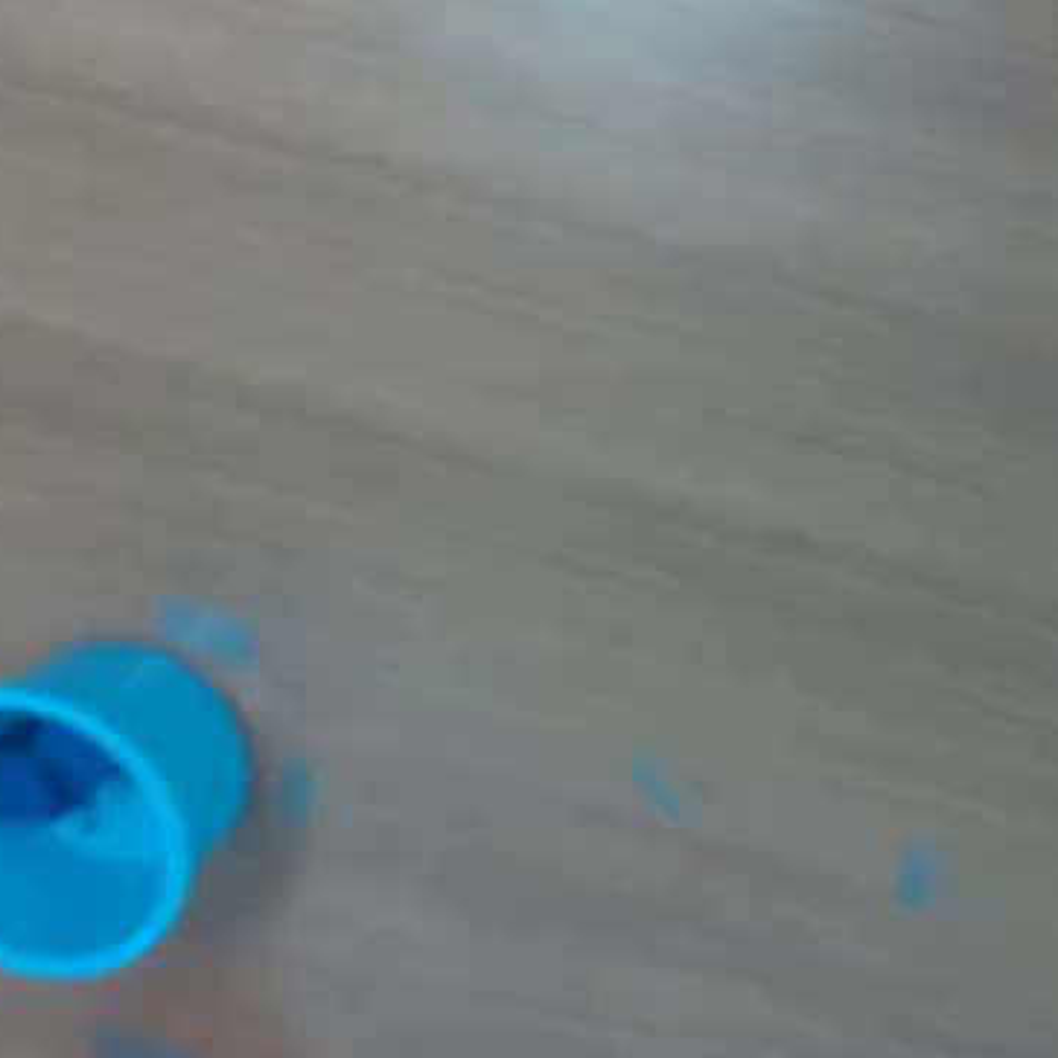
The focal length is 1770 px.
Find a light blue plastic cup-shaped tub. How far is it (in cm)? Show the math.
Position in the image: (51, 899)
Opposite edges: (18, 679), (128, 961)
Size in the image = √((128 − 18)² + (961 − 679)²) = 303 px
Physical size ≈ 9.5 cm
Distance = focal length × physical size / size in the image = 1770 × 9.5 / 303 = 55.5 cm
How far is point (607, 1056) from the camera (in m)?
0.644
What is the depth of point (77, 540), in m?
0.594
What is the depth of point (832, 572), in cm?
56.7
